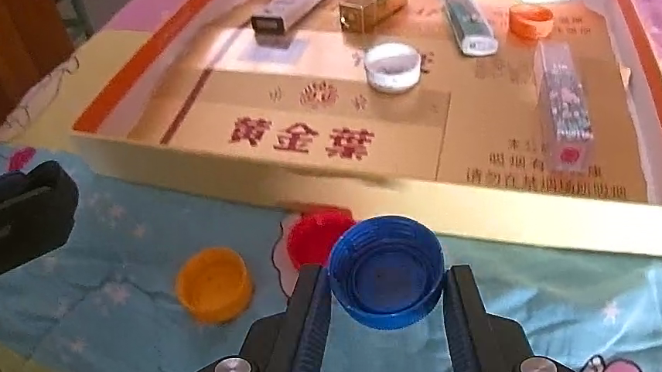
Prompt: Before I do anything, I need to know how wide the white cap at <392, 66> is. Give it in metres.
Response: Approximately 0.031m.

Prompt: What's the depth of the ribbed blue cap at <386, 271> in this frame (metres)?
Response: Looks like 0.125m.

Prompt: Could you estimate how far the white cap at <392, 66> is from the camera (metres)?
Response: Roughly 0.255m.

